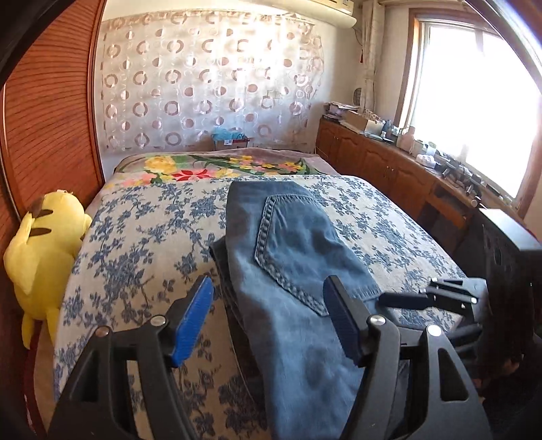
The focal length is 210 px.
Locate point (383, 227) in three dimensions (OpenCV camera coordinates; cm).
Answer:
(23.2, 0.5, 37.9)

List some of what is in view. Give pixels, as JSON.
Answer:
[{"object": "yellow plush toy", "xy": [44, 258]}]

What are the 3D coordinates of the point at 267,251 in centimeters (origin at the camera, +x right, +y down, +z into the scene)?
(-0.2, 2.4, 19.0)

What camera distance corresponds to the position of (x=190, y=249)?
0.273 m

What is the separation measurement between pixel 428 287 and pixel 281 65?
2163 mm

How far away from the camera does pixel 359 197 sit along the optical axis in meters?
0.468

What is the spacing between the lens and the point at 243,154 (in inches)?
52.77

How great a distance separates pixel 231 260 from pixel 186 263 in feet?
0.350

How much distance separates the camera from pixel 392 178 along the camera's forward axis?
4.465 ft

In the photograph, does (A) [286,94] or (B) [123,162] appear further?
(A) [286,94]

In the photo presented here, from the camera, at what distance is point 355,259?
22.0 centimetres

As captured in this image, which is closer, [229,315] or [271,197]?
[229,315]

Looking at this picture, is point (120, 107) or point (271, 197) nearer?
point (271, 197)

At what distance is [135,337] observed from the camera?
6.3 centimetres

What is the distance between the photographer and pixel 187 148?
185.2 cm

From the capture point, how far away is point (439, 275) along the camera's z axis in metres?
0.281

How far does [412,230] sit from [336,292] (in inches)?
16.14

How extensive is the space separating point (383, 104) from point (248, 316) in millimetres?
2313
